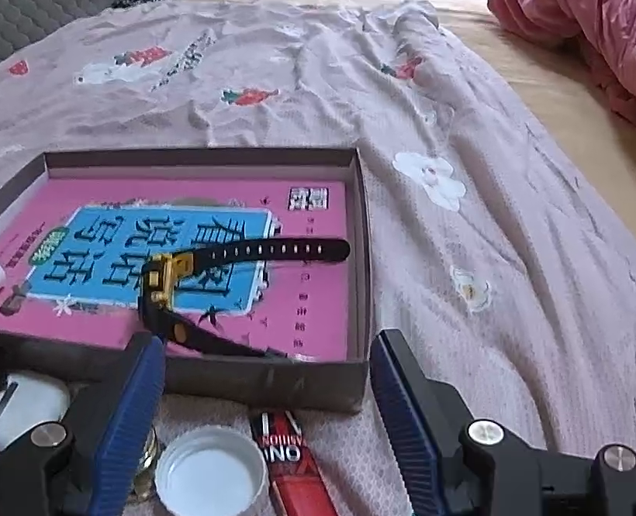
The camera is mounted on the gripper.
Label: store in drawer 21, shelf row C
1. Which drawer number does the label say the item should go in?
Drawer 21
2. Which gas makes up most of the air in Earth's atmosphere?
Nitrogen
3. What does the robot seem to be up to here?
It seems to be reaching toward a shallow box with a black watch in it, perhaps to pick up or place something.
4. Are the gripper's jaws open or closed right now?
The gripper is open.
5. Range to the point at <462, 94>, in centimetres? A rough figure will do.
52
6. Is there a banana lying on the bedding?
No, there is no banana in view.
